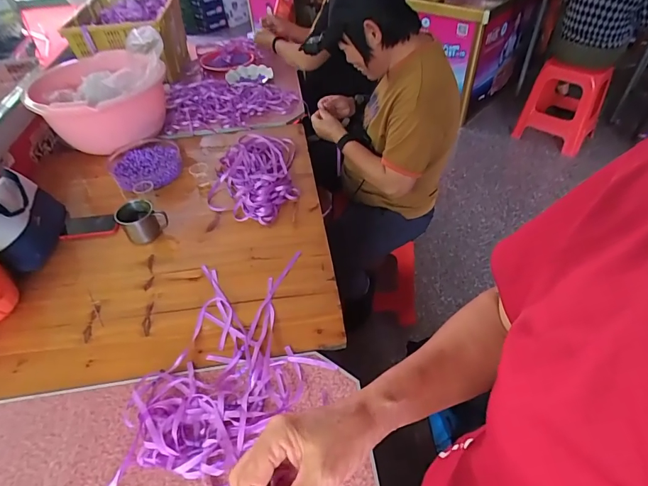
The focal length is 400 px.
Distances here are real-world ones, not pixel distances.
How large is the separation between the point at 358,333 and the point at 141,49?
1210 millimetres

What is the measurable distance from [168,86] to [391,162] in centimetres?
104.1

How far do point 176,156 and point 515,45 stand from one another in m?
1.885

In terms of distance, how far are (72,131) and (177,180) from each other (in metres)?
0.376

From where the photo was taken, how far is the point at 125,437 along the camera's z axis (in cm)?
64.2

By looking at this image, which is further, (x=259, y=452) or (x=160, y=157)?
(x=160, y=157)

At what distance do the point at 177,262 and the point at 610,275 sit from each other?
33.06 inches

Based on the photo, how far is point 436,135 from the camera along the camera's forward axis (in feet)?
3.119

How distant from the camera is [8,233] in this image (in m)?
0.842

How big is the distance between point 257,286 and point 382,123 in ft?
1.633

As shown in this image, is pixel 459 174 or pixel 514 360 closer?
pixel 514 360

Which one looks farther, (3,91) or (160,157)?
(3,91)

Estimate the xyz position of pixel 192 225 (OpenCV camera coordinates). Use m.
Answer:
(-0.323, -0.042, 0.978)

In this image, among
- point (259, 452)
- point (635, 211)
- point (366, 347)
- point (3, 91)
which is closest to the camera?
point (635, 211)

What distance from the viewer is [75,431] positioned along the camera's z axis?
2.145 feet

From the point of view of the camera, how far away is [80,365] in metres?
0.738

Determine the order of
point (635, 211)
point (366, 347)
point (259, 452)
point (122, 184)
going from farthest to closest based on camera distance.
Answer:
1. point (366, 347)
2. point (122, 184)
3. point (259, 452)
4. point (635, 211)

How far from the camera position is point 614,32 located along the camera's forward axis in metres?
1.561

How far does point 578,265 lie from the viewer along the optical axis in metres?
0.246

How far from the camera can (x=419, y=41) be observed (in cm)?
90.5

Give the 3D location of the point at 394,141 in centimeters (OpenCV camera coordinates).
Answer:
(17.1, -24.4, 94.9)

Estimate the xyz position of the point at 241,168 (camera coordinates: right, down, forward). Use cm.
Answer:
(-22.6, -20.5, 108.6)

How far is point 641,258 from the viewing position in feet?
0.688
